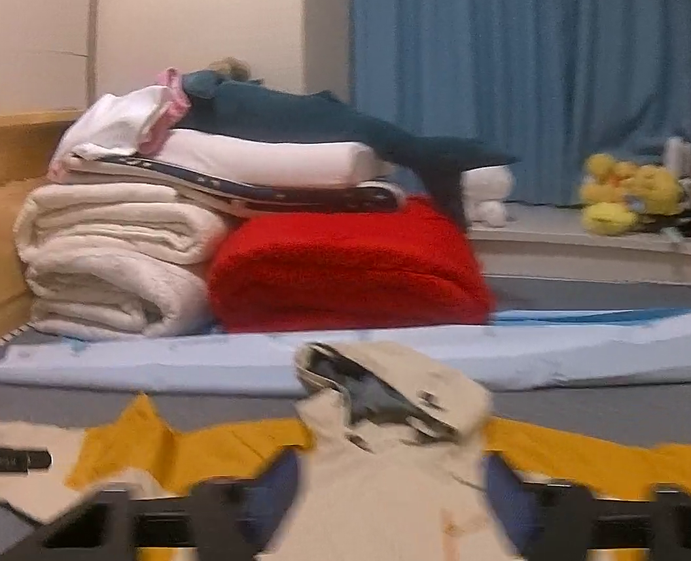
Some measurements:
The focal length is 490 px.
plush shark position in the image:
(332, 127)
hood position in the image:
(398, 389)
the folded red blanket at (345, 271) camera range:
926 mm
